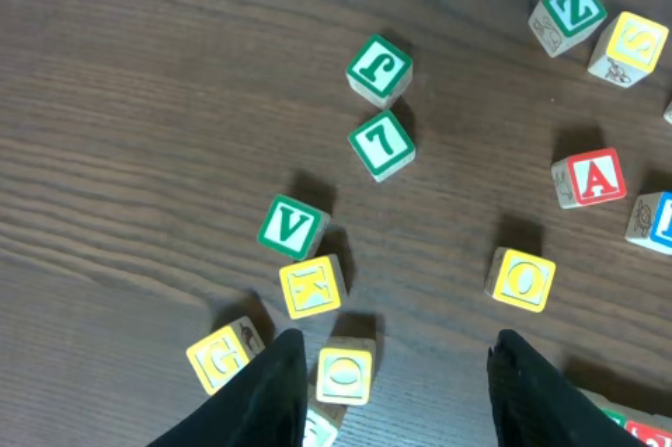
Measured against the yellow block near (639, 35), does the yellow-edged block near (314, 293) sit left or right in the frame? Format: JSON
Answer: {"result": "left"}
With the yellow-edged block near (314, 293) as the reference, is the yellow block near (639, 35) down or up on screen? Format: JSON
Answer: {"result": "up"}
